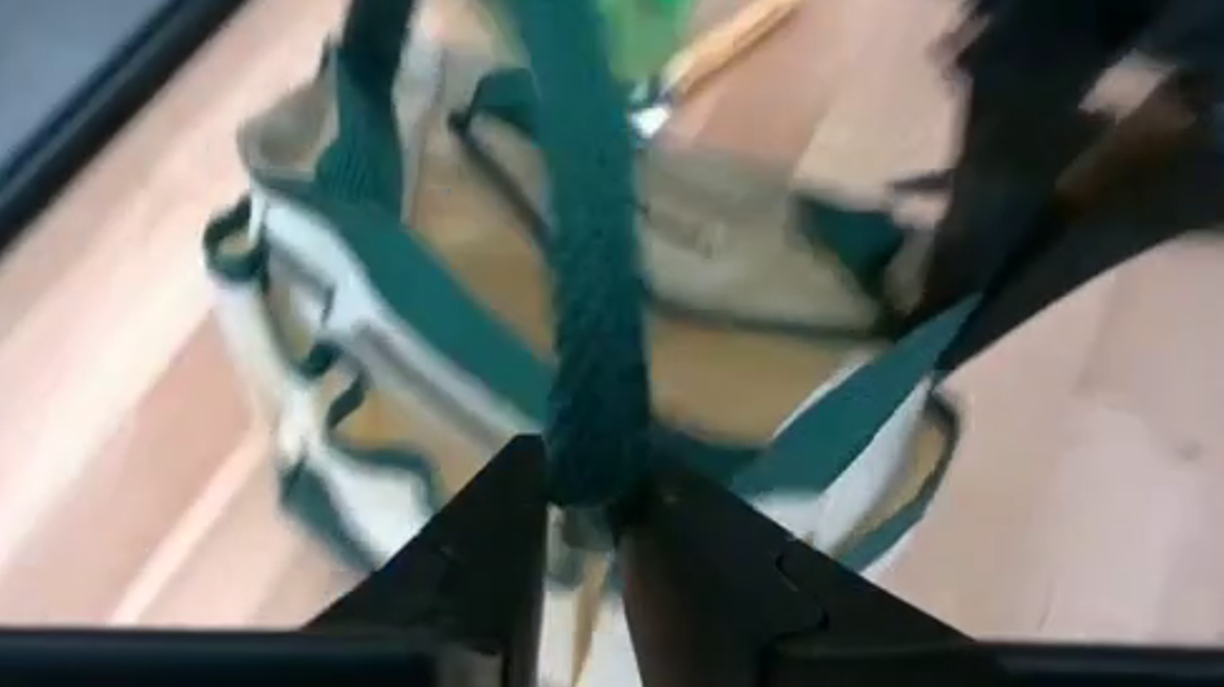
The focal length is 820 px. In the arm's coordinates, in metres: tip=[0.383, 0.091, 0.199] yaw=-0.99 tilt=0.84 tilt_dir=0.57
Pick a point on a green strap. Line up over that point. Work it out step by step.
Green strap: pixel (605, 444)
Spot straight below the gripper: (574, 469)
Error right in the image ≈ 0.002 m
Error up in the image ≈ -0.002 m
Image right, in the arm's axes = (cos(yaw), sin(yaw)) = (cos(-0.99), sin(-0.99)) = (0.549, -0.836)
Image up, in the arm's axes = (-sin(yaw), cos(yaw)) = (0.836, 0.549)
Move = error right × image right + error up × image up = 0.002 × (0.549, -0.836) + (-0.002) × (0.836, 0.549) = (-0.001, -0.003) m
Goal = tip + move = (0.383, 0.091) + (-0.001, -0.003) = (0.382, 0.088) m
Distance to move = √((-0.001)² + (-0.003)²) = 0.003 m
Lined up to begin with (within 0.02 m)? 0.003 < 0.02, so yes
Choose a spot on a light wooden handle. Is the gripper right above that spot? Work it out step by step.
Light wooden handle: pixel (724, 44)
Spot straight below the gripper: (574, 469)
Error right in the image ≈ 0.101 m
Error up in the image ≈ 0.277 m
Image right, in the arm's axes = (cos(yaw), sin(yaw)) = (cos(-0.99), sin(-0.99)) = (0.549, -0.836)
Image up, in the arm's axes = (-sin(yaw), cos(yaw)) = (0.836, 0.549)
Move = error right × image right + error up × image up = 0.101 × (0.549, -0.836) + 0.277 × (0.836, 0.549) = (0.287, 0.068) m
Goal = tip + move = (0.383, 0.091) + (0.287, 0.068) = (0.670, 0.159) m
Distance to move = √(0.287² + 0.068²) = 0.295 m
Lined up (within 0.02 m)? 0.295 ≥ 0.02, so no
